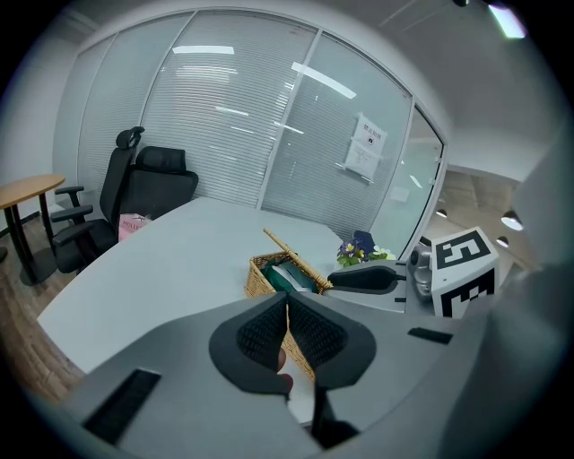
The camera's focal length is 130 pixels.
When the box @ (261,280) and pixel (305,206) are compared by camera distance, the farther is pixel (305,206).
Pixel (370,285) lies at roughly 7 in from the camera.
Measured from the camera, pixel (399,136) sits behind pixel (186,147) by 8 in.
